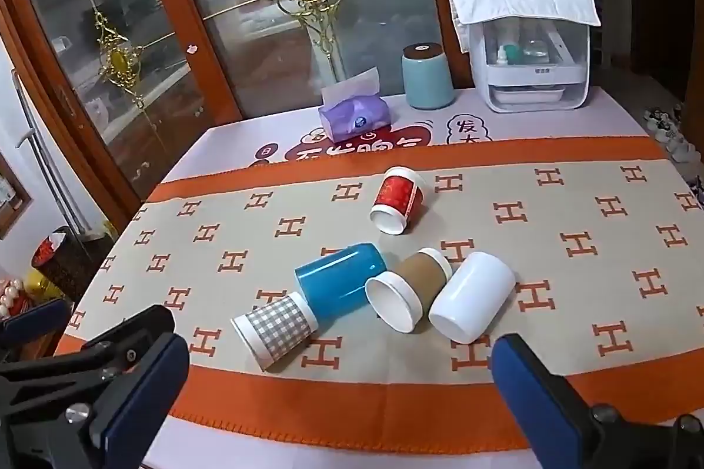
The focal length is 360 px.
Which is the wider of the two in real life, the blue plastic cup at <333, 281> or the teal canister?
teal canister
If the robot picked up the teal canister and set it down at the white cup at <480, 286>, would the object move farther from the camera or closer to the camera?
closer
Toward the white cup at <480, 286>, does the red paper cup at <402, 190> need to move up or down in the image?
down
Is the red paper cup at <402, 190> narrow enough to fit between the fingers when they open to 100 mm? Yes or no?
Yes.
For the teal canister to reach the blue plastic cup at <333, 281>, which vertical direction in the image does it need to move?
down
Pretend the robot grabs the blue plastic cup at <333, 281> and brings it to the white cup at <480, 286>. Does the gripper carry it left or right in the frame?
right
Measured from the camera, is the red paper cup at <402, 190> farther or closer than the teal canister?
closer
